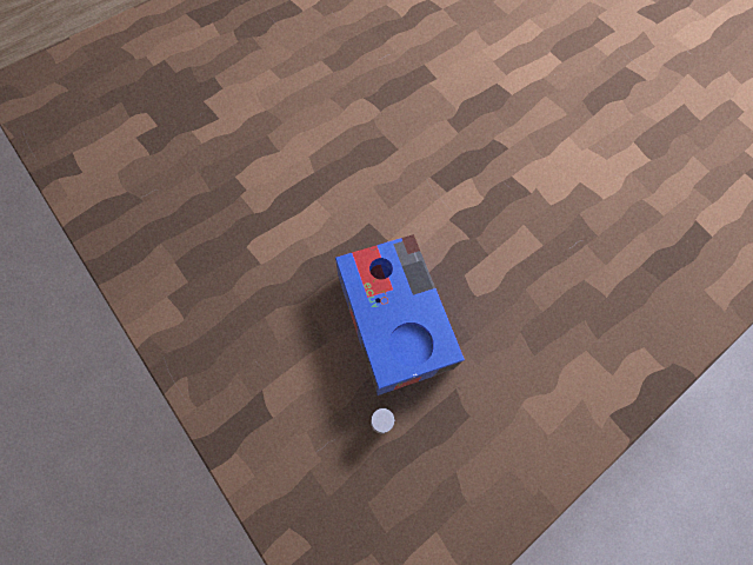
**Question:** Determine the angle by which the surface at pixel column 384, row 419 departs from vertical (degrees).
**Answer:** 90

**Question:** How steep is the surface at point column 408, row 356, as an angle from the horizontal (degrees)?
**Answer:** 0

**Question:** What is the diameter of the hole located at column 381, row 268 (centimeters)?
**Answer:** 1.8

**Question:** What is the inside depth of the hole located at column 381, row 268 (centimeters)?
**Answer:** 1.5

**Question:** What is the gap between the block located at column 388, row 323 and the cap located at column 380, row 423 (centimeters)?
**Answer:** 1.2

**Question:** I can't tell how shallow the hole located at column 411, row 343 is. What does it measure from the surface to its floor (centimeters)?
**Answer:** 0.6

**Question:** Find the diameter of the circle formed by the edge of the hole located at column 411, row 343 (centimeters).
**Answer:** 3.2

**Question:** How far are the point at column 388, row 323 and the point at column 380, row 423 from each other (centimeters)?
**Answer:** 7.0

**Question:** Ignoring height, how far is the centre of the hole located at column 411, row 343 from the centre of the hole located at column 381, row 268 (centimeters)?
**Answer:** 6.1

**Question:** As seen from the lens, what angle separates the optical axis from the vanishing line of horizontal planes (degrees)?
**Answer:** 69

